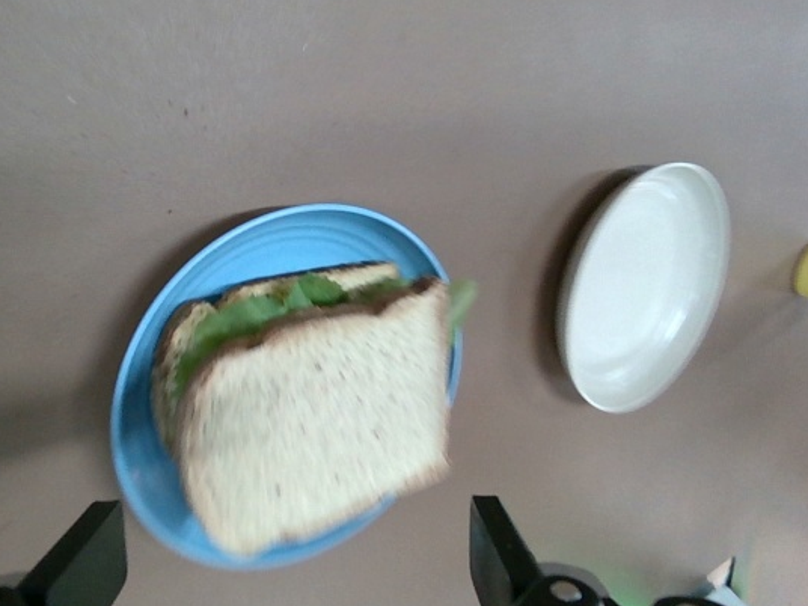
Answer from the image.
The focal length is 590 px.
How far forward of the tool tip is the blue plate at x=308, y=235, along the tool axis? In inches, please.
5.7 inches
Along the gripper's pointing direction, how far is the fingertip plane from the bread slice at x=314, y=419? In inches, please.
4.0 inches
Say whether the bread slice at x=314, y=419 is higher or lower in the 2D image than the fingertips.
higher
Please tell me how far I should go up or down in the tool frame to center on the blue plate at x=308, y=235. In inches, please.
up: 3.1 inches
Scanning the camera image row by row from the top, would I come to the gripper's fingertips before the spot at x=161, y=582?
yes
